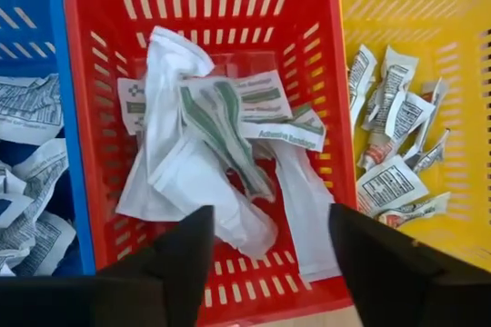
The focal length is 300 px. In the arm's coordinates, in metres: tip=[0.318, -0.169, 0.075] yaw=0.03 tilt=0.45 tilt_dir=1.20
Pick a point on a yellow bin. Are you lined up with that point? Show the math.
Yellow bin: pixel (468, 35)
Where the gripper would land: (247, 206)
Error right in the picture ≈ 0.134 m
Error up in the picture ≈ 0.100 m
Picture right, in the arm's axes = (cos(yaw), sin(yaw)) = (cos(0.03), sin(0.03)) = (1.000, 0.030)
Picture up, in the arm's axes = (-sin(yaw), cos(yaw)) = (-0.030, 1.000)
Move = error right × picture right + error up × picture up = 0.134 × (1.000, 0.030) + 0.100 × (-0.030, 1.000) = (0.131, 0.104) m
Goal = tip + move = (0.318, -0.169) + (0.131, 0.104) = (0.449, -0.065) m
Distance to move = √(0.131² + 0.104²) = 0.167 m
Lined up (within 0.02 m)? 0.167 ≥ 0.02, so no
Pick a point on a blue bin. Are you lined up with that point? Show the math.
Blue bin: pixel (7, 32)
Where the gripper would land: (247, 206)
Error right in the picture ≈ -0.112 m
Error up in the picture ≈ 0.080 m
Picture right, in the arm's axes = (cos(yaw), sin(yaw)) = (cos(0.03), sin(0.03)) = (1.000, 0.030)
Picture up, in the arm's axes = (-sin(yaw), cos(yaw)) = (-0.030, 1.000)
Move = error right × picture right + error up × picture up = -0.112 × (1.000, 0.030) + 0.080 × (-0.030, 1.000) = (-0.114, 0.077) m
Goal = tip + move = (0.318, -0.169) + (-0.114, 0.077) = (0.204, -0.092) m
Distance to move = √((-0.114)² + 0.077²) = 0.138 m
Lined up (within 0.02 m)? 0.138 ≥ 0.02, so no
